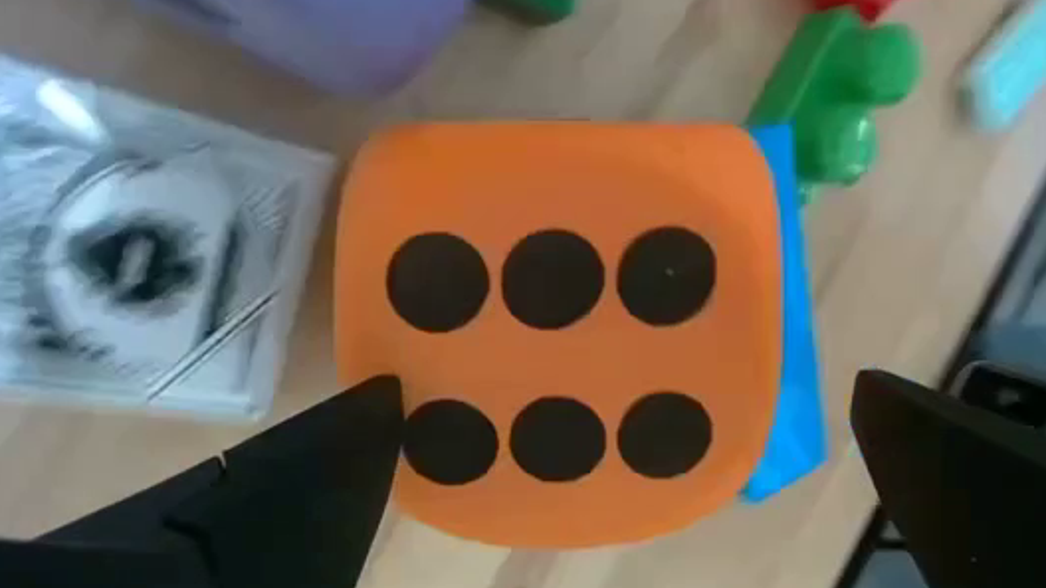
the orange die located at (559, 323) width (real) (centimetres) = 7.6
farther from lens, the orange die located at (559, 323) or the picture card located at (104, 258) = picture card
